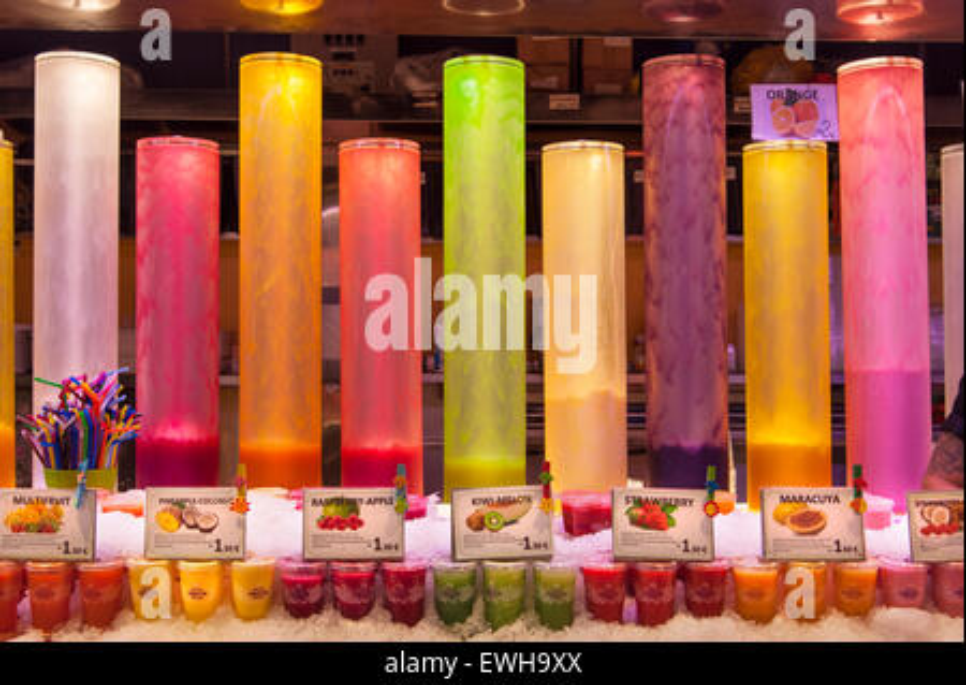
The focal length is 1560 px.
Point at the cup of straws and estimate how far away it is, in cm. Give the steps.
Position in the image: (82, 432)
Edge pixels: (56, 486), (110, 372)
Apparent size = sqrt((110 - 56)^2 + (486 - 372)^2) = 126 px
True size: about 20.3 cm
Distance = focal length * true size / apparent size = 1560 * 20.3 / 126 = 251.3 cm
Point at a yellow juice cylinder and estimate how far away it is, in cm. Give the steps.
Position in the image: (282, 269)
Edge pixels: (282, 54), (282, 484)
Apparent size = 484 - 54 = 430 px
True size: about 71.4 cm
Distance = focal length * true size / apparent size = 1560 * 71.4 / 430 = 259.0 cm
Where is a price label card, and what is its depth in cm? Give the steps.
Position in the image: (812, 525)
Edge pixels: (763, 518), (864, 531)
Apparent size = sqrt((864 - 763)^2 + (531 - 518)^2) = 102 px
True size: about 15.2 cm
Distance = focal length * true size / apparent size = 1560 * 15.2 / 102 = 232.5 cm
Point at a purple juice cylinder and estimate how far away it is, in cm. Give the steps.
Position in the image: (685, 269)
Edge pixels: (685, 54), (685, 484)
Apparent size = 484 - 54 = 430 px
True size: about 69.0 cm
Distance = focal length * true size / apparent size = 1560 * 69.0 / 430 = 250.3 cm
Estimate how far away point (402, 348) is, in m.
2.574
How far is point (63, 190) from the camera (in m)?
2.589
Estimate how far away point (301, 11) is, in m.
2.606
